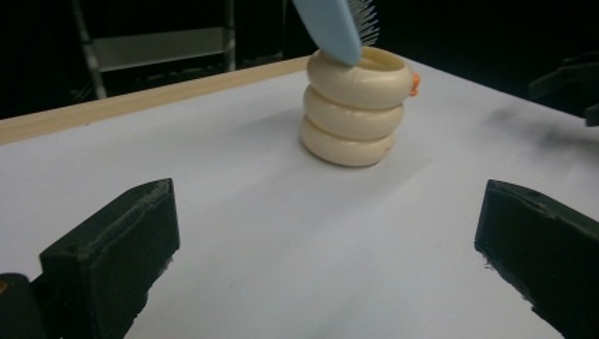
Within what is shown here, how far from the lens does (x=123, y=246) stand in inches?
2.48

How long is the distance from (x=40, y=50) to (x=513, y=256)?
4.813ft

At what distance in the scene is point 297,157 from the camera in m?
0.321

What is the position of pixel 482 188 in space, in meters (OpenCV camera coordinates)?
(0.190, 0.020, 0.318)

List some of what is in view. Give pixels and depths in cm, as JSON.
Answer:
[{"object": "holder", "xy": [356, 116], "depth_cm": 27.7}, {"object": "brush", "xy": [339, 23], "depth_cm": 22.3}]

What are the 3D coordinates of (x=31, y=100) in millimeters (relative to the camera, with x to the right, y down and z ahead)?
(-1027, -263, 1166)

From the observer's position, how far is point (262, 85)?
45.5 cm

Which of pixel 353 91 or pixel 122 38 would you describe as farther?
pixel 122 38

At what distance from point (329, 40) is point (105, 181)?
222 millimetres

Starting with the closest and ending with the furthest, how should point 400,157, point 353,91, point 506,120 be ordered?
point 353,91 → point 400,157 → point 506,120

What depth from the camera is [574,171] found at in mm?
368

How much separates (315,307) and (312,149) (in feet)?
0.530

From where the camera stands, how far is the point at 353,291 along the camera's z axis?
8.11 inches

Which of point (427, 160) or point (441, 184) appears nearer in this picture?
point (441, 184)

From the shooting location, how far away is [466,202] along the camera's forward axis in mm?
297

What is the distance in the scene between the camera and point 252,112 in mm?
386

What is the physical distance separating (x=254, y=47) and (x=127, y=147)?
2.279 m

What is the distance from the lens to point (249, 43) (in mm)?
2320
